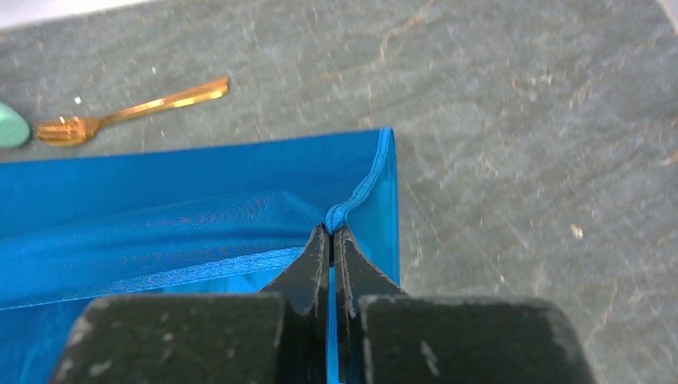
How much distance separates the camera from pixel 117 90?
1.329ft

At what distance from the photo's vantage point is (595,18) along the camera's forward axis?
344mm

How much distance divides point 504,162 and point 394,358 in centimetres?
30.8

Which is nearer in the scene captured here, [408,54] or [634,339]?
[634,339]

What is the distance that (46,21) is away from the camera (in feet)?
1.57

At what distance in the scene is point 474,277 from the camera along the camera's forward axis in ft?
0.88

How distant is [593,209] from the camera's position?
27.5 cm

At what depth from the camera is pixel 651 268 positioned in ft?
0.83

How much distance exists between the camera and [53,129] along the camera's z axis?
37.1 cm

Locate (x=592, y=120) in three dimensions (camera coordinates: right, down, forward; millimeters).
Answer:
(227, -65, 304)

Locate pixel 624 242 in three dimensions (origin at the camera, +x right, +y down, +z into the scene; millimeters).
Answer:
(220, 38, 262)

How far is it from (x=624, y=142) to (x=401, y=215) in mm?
200

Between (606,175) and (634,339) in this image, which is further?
(606,175)

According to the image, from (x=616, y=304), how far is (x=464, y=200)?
0.418 ft

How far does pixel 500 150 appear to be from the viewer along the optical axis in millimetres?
305

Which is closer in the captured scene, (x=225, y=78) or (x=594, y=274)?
(x=594, y=274)

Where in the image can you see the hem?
(344,209)

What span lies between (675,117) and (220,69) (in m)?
0.44
